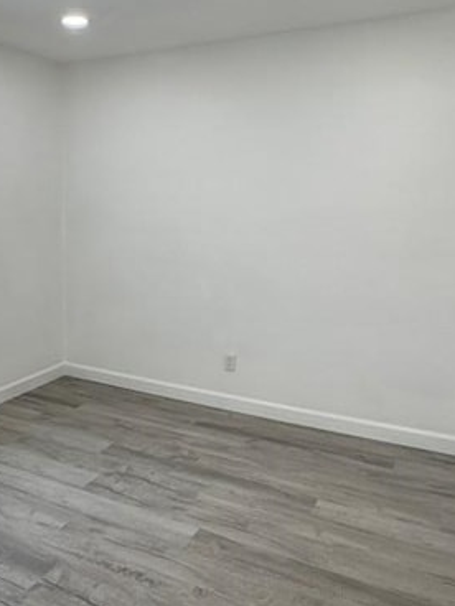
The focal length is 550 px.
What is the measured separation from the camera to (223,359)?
4.08 m

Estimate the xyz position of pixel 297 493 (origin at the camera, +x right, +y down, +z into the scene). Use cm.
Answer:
(33, 100, 302)

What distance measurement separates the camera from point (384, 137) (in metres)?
3.48

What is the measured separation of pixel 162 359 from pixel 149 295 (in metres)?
0.51

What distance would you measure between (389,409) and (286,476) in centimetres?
92

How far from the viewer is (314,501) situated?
295cm

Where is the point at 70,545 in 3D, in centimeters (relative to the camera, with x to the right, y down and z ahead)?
(-71, 107, 236)

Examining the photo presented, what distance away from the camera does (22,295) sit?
4047mm

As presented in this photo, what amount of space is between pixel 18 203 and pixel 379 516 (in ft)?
10.1

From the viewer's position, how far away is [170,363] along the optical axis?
13.9ft

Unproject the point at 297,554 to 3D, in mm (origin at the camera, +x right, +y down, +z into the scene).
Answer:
(273, 1097, 2507)

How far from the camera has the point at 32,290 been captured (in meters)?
4.15

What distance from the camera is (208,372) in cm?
414

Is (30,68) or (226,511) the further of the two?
(30,68)

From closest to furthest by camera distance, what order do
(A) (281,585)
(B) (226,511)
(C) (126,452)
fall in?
(A) (281,585)
(B) (226,511)
(C) (126,452)

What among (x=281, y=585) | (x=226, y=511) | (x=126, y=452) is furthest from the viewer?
(x=126, y=452)

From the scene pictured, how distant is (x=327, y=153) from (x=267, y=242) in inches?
26.2

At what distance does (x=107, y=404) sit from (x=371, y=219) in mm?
2218

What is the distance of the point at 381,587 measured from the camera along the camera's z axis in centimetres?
236

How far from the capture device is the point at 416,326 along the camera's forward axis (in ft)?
11.8

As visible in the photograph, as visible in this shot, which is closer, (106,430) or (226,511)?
(226,511)

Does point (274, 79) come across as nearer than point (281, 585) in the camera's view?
No

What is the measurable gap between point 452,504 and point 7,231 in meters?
3.22
